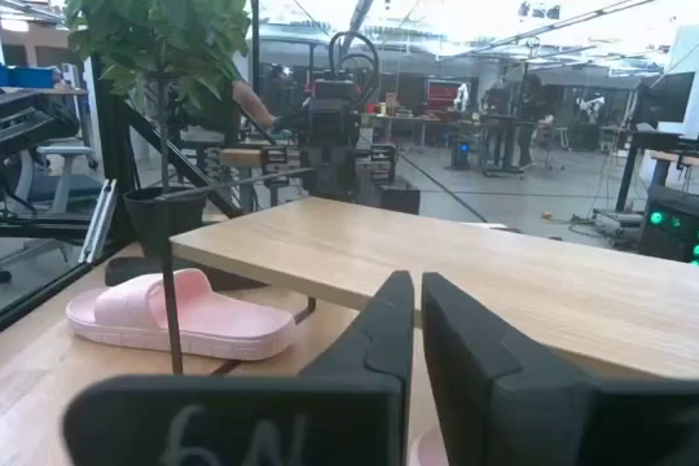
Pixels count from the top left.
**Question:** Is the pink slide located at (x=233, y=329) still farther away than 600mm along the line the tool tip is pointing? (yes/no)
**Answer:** no

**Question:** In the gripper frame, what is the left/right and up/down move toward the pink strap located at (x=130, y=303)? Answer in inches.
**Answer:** 10.2 left, 6.2 down

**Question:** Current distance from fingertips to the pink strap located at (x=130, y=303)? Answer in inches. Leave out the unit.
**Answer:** 16.2

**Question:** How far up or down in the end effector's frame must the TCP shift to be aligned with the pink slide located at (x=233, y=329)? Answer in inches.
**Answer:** 7.3 down

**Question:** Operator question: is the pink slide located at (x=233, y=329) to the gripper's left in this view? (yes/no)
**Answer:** yes

